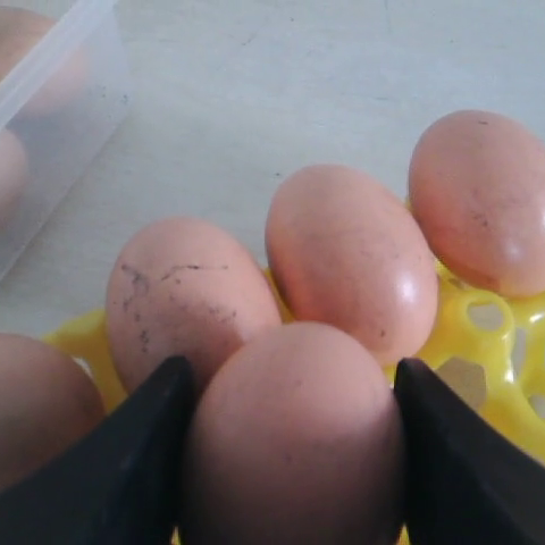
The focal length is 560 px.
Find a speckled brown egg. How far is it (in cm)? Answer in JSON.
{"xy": [189, 294], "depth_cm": 12.2}
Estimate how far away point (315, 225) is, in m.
0.136
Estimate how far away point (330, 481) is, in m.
0.083
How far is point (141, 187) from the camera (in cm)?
22.8
